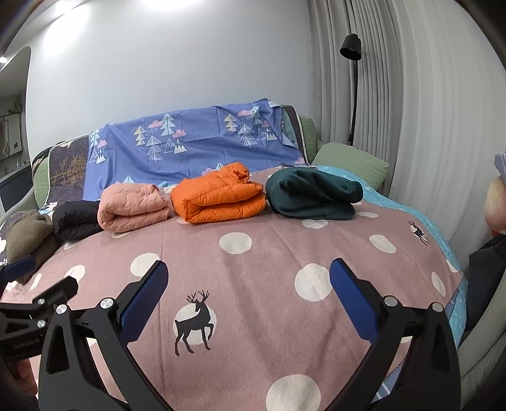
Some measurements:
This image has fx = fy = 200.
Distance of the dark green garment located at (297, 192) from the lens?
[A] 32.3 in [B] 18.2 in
B
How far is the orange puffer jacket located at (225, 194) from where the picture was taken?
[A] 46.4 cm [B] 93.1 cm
A
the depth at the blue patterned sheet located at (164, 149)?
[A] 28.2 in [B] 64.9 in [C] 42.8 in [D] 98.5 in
C
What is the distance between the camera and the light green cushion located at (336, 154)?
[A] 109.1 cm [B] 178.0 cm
A
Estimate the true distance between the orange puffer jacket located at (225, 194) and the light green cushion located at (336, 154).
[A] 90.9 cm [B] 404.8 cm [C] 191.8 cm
A
